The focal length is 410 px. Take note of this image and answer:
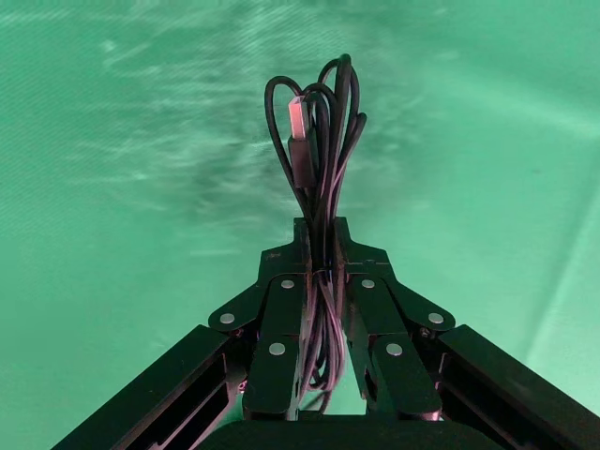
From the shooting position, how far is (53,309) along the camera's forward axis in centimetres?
17.9

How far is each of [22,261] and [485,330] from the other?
23.6 cm

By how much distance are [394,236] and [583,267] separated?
0.121 metres

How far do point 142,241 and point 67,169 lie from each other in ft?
0.137

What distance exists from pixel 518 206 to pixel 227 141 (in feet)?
0.501

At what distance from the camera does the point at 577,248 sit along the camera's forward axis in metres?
0.229

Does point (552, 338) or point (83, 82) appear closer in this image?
point (83, 82)

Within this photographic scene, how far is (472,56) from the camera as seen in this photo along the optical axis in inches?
7.32

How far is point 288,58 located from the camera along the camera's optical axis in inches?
6.69

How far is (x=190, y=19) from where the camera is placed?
0.159 meters

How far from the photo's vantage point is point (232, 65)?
16.6cm

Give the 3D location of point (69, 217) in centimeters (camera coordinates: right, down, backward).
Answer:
(-9.7, -0.3, -17.0)

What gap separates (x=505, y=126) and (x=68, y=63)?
0.635ft

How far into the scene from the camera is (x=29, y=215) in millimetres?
166

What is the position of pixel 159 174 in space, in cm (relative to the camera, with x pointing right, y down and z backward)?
(-5.9, -2.1, -17.3)

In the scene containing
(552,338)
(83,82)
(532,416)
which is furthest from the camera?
(552,338)

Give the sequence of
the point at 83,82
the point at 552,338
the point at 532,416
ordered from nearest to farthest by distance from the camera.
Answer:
the point at 532,416, the point at 83,82, the point at 552,338

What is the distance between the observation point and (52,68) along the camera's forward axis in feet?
0.505

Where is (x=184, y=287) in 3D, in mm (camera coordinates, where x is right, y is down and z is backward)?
(-54, 29, -189)

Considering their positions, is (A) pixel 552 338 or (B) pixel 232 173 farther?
(A) pixel 552 338

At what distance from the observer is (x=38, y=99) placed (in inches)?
6.13

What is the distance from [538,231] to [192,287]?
7.22 inches
